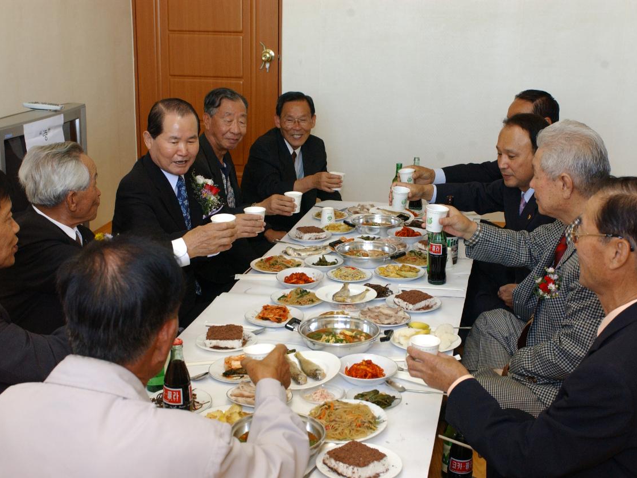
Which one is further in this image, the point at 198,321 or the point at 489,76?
the point at 489,76

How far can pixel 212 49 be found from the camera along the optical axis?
682 centimetres

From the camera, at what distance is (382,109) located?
22.1 ft

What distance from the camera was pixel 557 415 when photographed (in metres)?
1.58

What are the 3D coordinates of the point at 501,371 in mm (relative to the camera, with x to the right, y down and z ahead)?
(725, 527, 2693)

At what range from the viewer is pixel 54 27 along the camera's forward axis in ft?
17.5

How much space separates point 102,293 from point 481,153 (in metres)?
5.77

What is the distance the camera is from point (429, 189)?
4.09 meters

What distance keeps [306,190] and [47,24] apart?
2.45 m

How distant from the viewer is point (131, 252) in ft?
4.23

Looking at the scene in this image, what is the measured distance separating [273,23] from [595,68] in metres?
3.05

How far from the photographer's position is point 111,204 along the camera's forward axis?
21.2ft

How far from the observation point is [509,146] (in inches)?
133

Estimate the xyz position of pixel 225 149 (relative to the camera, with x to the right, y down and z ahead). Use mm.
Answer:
(-574, -550, 4233)

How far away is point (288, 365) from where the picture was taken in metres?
1.67

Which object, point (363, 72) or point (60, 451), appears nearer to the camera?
point (60, 451)

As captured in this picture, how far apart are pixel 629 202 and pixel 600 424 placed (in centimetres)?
53

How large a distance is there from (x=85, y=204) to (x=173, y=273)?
1436 mm

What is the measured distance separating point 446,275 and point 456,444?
81 centimetres

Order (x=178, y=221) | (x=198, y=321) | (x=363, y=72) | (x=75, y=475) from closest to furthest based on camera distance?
1. (x=75, y=475)
2. (x=198, y=321)
3. (x=178, y=221)
4. (x=363, y=72)

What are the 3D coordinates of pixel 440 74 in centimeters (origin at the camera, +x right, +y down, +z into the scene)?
(117, -157, 650)

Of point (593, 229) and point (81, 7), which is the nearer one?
point (593, 229)

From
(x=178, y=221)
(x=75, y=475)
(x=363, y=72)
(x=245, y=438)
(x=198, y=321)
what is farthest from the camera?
(x=363, y=72)
